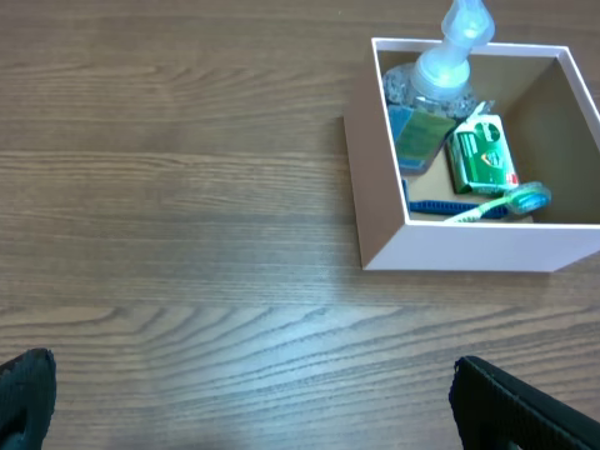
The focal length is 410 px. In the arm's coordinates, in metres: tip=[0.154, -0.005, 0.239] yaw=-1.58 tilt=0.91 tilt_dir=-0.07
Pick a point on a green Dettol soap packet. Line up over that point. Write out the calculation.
Green Dettol soap packet: pixel (480, 158)
Going straight down, the gripper lands at: (229, 405)
Offset right in the image ~ 0.241 m
Offset up in the image ~ 0.227 m
Image right, in the arm's axes = (cos(yaw), sin(yaw)) = (cos(-1.58), sin(-1.58)) = (-0.009, -1.000)
Image up, in the arm's axes = (-sin(yaw), cos(yaw)) = (1.000, -0.009)
Move = offset right * image right + offset up * image up = 0.241 * (-0.009, -1.000) + 0.227 * (1.000, -0.009) = (0.225, -0.243) m
Target = tip + move = (0.154, -0.005) + (0.225, -0.243) = (0.379, -0.248) m
Length of the move = sqrt(0.225**2 + (-0.243)**2) = 0.331 m
Lined up to begin with (within 0.02 m)? 0.331 >= 0.02, so no
